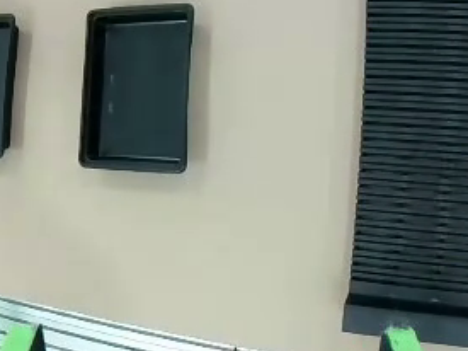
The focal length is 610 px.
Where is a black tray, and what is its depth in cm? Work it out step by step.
Position in the image: (136, 45)
Edges: (84, 84), (188, 89)
Size in pixels = sqrt((188 - 84)**2 + (89 - 84)**2) = 104 px
Actual size ~ 12.7 cm
Distance = focal length * actual size / size in pixels = 610 * 12.7 / 104 = 74.5 cm
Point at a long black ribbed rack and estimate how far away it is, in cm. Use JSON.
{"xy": [450, 106], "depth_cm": 56.3}
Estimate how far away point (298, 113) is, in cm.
64.4
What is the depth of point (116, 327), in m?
0.89
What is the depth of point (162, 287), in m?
0.71
